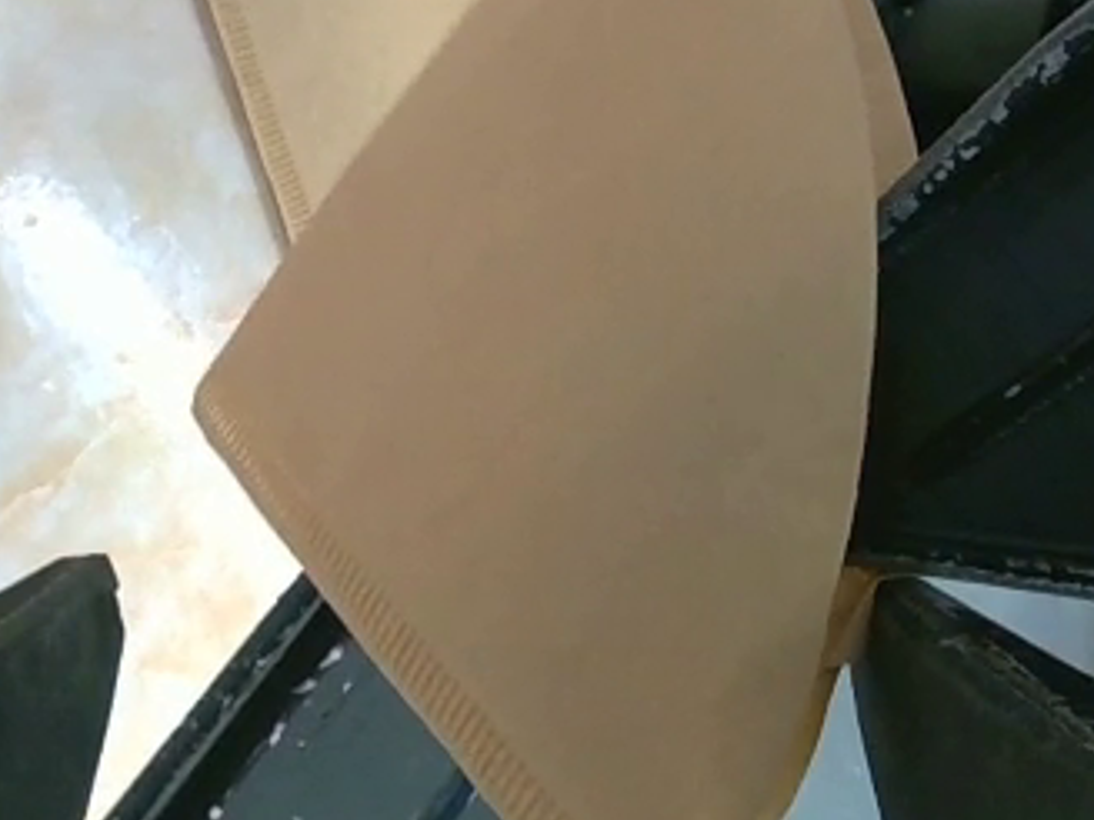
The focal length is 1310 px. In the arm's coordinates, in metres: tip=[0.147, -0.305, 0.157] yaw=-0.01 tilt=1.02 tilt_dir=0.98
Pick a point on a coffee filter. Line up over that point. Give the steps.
Coffee filter: pixel (585, 468)
Going straight down, the gripper lands at: (448, 597)
Gap right in the image ≈ 0.008 m
Gap up in the image ≈ 0.015 m
Image right, in the arm's axes = (cos(yaw), sin(yaw)) = (cos(-0.01), sin(-0.01)) = (1.000, -0.010)
Image up, in the arm's axes = (-sin(yaw), cos(yaw)) = (0.010, 1.000)
Move = gap right * image right + gap up * image up = 0.008 * (1.000, -0.010) + 0.015 * (0.010, 1.000) = (0.008, 0.015) m
Target = tip + move = (0.147, -0.305) + (0.008, 0.015) = (0.155, -0.290) m
Distance to move = sqrt(0.008^2 + 0.015^2) = 0.017 m
Lined up before moving (within 0.02 m)? 0.017 < 0.02, so yes
